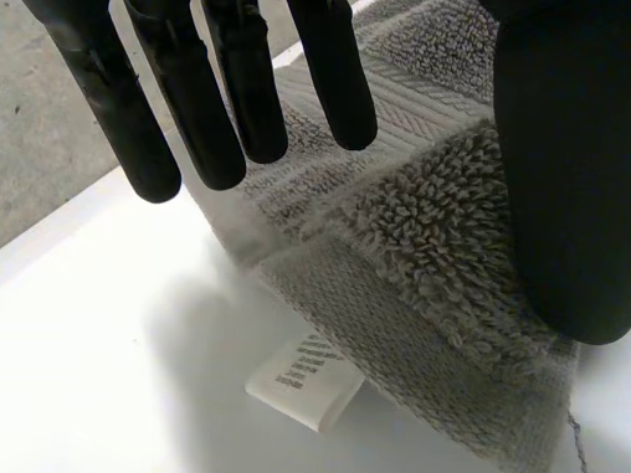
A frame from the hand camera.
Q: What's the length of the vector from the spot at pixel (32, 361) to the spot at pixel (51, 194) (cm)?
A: 24.1 centimetres
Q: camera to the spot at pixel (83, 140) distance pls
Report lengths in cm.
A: 50.4 centimetres
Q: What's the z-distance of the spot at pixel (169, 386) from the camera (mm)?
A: 256 millimetres
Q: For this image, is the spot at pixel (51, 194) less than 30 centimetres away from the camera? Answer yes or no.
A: No
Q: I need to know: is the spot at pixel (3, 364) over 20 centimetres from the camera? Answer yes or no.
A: Yes
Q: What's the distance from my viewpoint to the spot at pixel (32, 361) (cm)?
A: 31.2 centimetres
